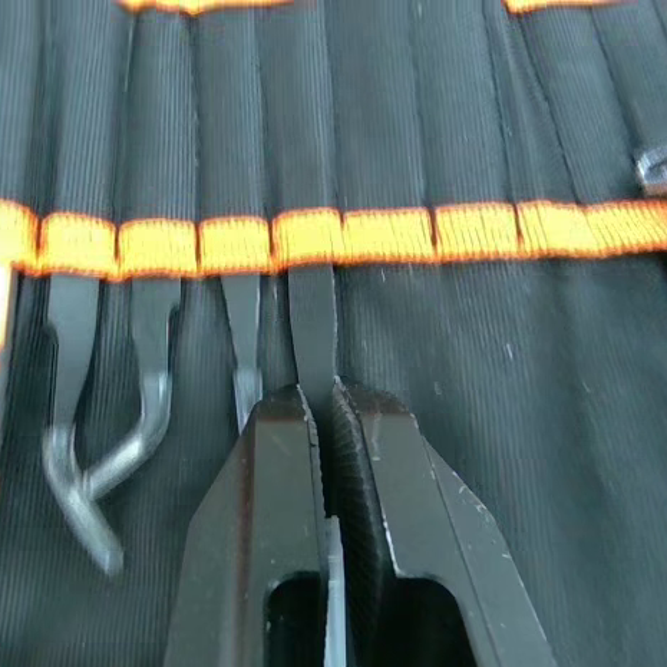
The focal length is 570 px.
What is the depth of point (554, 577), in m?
0.091
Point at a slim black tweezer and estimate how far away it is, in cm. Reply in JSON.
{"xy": [310, 324], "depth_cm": 10.2}
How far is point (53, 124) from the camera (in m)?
0.111
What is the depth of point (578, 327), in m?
0.104
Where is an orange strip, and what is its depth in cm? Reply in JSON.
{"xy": [388, 231], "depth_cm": 10.8}
